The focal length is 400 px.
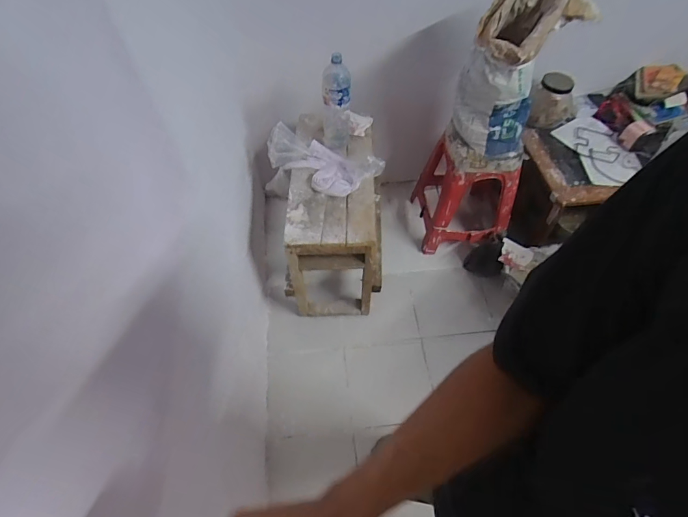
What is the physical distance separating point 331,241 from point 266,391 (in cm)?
64.4

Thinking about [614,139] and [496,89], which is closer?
[496,89]

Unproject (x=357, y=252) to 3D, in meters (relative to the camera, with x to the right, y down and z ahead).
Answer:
(0.040, -0.018, 1.155)

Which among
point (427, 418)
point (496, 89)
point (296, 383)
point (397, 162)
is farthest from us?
point (397, 162)

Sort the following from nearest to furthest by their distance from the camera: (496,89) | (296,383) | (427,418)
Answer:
(427,418), (496,89), (296,383)

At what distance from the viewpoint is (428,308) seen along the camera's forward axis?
150.3 centimetres

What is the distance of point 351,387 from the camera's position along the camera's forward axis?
1456 millimetres

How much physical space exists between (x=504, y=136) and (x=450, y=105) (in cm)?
19.8

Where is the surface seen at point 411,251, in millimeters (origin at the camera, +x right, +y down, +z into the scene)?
(266, -30, 1587)

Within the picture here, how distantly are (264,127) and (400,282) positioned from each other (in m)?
0.75

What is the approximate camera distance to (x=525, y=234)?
158.1cm

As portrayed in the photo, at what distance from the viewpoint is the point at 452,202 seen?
146.0cm

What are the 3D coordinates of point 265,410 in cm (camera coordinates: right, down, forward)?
(-27.3, 52.9, 139.9)

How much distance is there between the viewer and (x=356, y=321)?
1496mm

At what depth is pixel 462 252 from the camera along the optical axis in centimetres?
159.3

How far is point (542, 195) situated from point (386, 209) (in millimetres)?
560

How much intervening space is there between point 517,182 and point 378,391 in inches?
34.74

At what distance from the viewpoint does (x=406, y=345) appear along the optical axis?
1.48m

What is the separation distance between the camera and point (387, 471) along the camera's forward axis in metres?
0.42

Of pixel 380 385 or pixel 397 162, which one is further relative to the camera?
pixel 397 162

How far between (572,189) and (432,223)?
496mm

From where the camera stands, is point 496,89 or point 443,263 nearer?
point 496,89

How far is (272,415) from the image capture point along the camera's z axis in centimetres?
139.5
